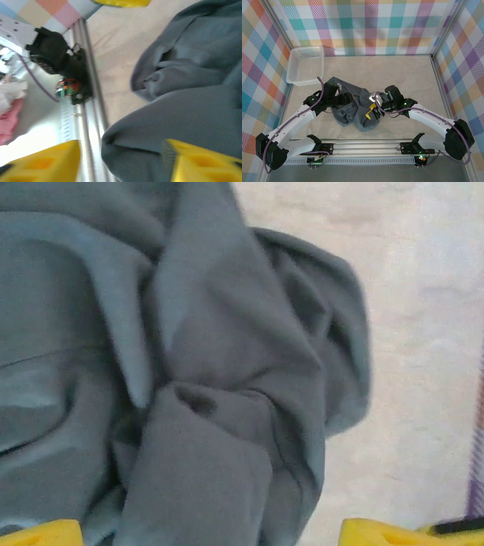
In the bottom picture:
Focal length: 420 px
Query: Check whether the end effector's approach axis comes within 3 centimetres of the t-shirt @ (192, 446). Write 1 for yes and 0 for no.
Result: 0
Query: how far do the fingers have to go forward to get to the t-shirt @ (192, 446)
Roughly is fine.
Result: 11 centimetres.
